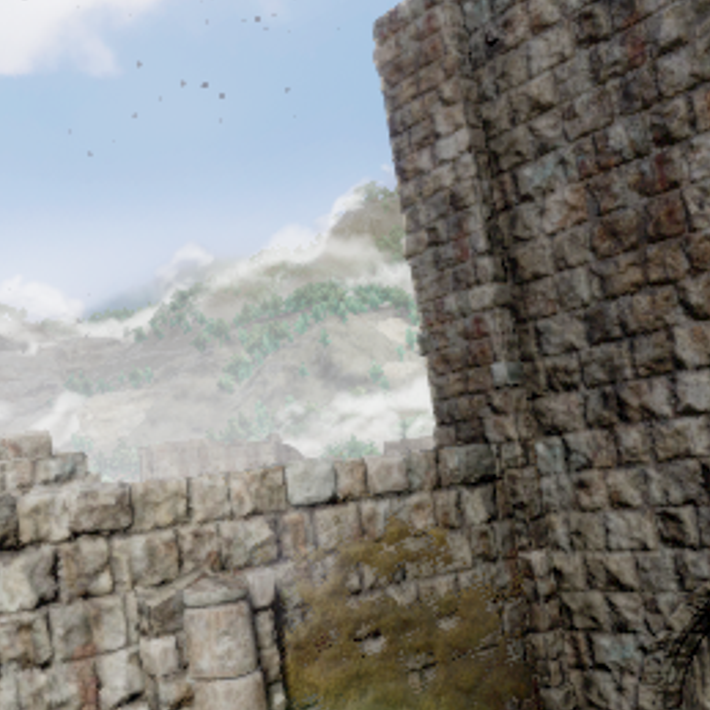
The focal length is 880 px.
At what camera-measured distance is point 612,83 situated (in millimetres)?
10302

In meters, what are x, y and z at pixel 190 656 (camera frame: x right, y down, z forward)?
(-1.44, 2.61, 7.30)

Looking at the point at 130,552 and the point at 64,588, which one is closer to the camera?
the point at 64,588

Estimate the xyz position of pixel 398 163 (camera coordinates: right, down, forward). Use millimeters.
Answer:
(523, -2573, 12230)

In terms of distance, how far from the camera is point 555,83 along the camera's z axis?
35.5 feet

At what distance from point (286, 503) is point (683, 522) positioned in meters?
4.37

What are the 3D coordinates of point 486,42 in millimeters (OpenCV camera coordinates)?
(1581, -3900, 11523)

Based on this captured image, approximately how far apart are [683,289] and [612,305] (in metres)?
0.84

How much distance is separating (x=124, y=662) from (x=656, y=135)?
7.65 meters

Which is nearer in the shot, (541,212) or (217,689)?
(217,689)

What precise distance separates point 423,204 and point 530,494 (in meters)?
4.04

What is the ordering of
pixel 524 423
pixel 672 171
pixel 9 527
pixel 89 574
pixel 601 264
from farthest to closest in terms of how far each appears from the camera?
pixel 524 423 > pixel 601 264 > pixel 672 171 > pixel 89 574 > pixel 9 527

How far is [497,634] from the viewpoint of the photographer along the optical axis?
1041 centimetres

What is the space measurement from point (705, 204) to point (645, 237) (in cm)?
71

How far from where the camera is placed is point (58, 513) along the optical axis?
7.00 metres

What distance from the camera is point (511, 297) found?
1136 centimetres

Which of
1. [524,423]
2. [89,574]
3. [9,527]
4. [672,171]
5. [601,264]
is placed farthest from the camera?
[524,423]

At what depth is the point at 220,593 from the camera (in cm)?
735

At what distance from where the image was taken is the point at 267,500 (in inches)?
334

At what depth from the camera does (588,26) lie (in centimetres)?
1051

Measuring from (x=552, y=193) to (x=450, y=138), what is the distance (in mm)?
1558

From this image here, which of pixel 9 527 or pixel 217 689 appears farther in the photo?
pixel 217 689

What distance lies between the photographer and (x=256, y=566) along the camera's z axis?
8243 millimetres
